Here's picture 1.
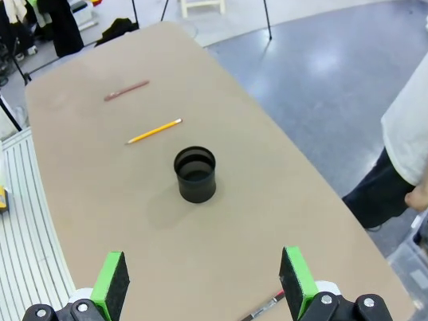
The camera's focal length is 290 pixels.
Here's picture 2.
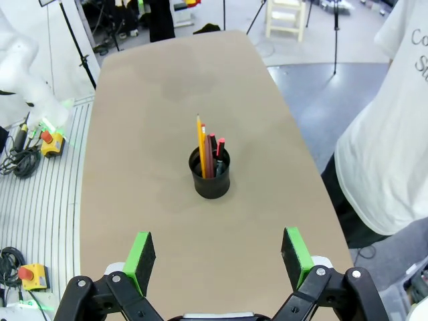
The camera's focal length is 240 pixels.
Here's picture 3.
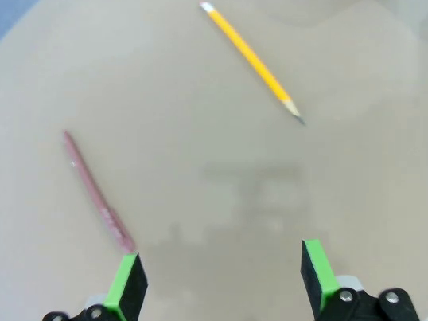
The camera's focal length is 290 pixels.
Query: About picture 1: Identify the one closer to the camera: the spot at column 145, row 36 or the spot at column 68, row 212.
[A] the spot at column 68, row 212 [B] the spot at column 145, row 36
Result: [A]
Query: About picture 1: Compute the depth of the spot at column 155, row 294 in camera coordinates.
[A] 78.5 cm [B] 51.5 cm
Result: [B]
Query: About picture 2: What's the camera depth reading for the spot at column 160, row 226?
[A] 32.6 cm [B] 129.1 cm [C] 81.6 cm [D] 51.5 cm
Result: [D]
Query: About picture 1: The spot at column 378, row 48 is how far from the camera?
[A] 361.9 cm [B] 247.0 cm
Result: [B]
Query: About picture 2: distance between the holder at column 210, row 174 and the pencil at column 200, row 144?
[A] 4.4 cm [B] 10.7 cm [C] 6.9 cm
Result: [C]
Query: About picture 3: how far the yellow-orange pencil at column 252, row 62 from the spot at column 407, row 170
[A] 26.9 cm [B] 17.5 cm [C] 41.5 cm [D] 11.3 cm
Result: [B]
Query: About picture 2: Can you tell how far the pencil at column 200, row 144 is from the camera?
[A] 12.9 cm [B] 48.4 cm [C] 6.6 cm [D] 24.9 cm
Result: [B]
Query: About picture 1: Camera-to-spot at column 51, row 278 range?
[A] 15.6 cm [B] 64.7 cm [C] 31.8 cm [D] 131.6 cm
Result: [B]
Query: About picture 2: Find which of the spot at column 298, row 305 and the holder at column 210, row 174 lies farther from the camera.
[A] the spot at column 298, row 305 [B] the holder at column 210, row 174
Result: [B]
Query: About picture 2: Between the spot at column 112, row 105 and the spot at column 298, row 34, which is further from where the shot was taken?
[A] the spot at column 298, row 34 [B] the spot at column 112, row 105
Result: [A]
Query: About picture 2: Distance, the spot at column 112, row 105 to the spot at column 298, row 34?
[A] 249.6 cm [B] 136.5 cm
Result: [A]
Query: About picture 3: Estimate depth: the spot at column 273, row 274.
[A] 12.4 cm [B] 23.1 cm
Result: [B]
